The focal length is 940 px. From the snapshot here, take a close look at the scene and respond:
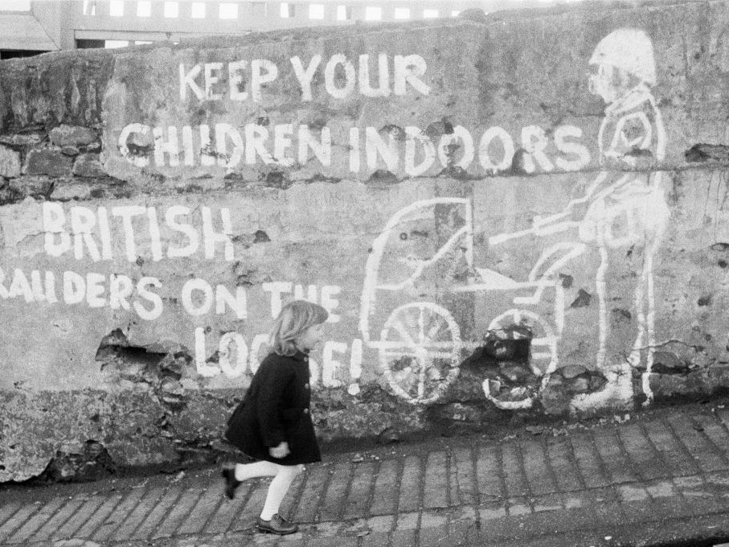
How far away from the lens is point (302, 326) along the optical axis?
4.86 meters

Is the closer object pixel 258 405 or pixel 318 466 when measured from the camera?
pixel 258 405

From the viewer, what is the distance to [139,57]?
5869 millimetres

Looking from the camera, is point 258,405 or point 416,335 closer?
point 258,405

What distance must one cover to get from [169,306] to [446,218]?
1839 mm

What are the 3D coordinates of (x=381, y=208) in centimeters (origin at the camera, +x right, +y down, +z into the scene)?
(10, -40, 578)

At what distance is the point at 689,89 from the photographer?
559cm

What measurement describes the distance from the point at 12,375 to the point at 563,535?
3.68m

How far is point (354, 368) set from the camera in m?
5.86

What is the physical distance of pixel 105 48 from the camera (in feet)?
19.5

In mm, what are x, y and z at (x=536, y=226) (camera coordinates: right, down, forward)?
(1044, -285, 5689)

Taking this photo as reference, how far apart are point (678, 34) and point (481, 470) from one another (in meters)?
2.81

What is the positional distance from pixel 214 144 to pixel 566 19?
227 centimetres

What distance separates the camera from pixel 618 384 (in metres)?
5.73

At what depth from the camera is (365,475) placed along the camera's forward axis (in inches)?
220

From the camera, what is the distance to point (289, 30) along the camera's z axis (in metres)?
5.81

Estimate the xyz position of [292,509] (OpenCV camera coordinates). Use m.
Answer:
(-0.40, 1.32, 5.23)

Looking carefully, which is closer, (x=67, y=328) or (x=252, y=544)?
(x=252, y=544)

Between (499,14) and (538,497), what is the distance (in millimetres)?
2856

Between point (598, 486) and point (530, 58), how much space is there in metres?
2.52

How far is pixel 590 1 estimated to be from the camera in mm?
5678
